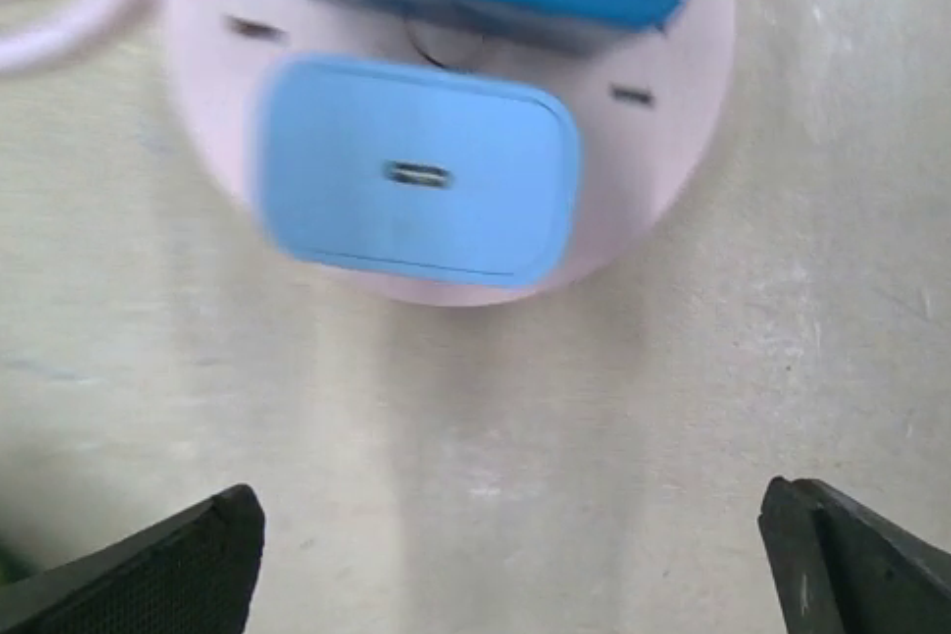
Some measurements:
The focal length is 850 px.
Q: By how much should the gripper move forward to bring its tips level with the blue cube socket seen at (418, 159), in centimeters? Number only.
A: 1.1
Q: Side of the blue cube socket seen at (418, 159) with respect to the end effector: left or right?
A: left
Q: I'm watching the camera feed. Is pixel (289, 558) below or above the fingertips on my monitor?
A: below
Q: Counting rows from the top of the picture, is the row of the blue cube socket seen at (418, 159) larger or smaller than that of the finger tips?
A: smaller
